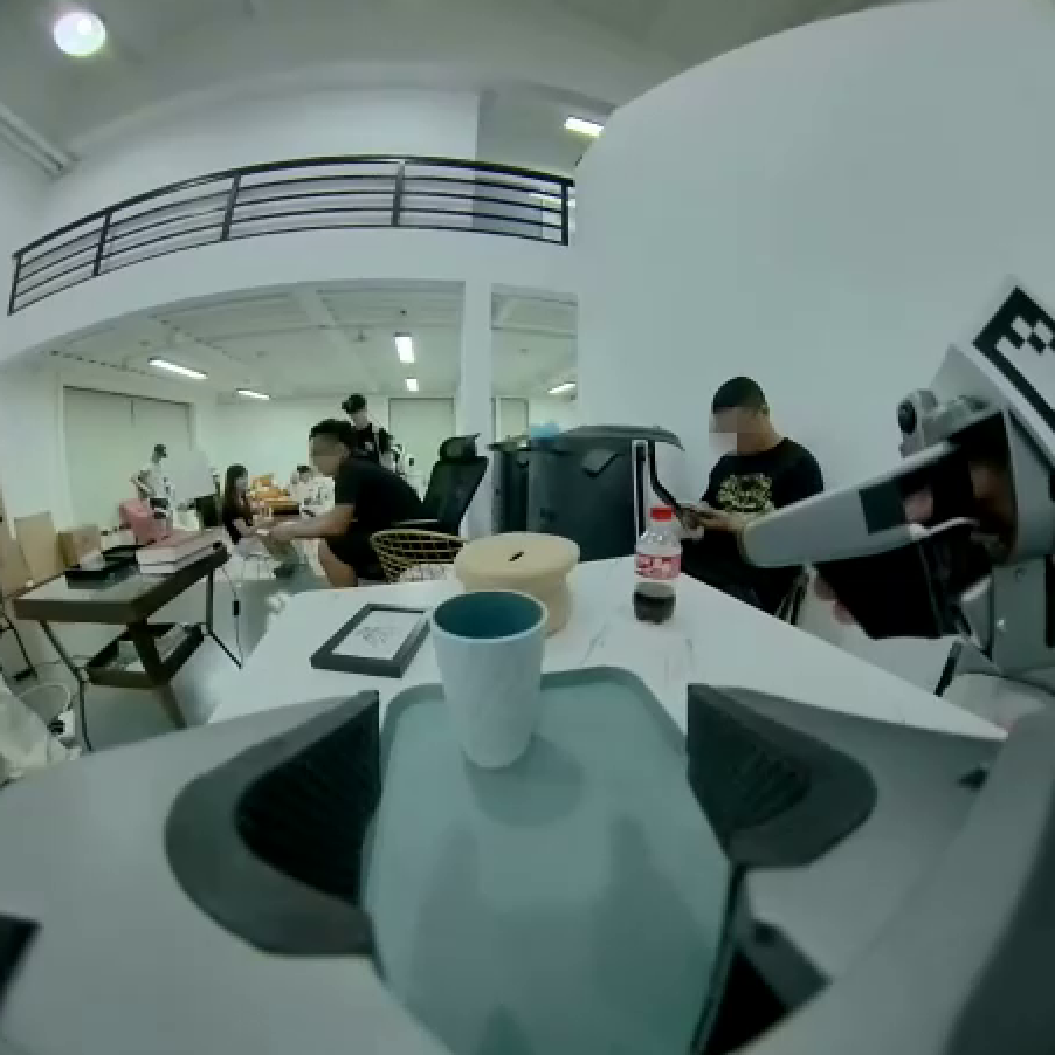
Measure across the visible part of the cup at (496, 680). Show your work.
True size ≈ 6.3 cm
Edge pixels: (443, 680), (539, 680)
Size in pixels = 539 - 443 = 96 px
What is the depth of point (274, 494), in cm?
498.5
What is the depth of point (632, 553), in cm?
146.3
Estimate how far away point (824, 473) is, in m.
1.034
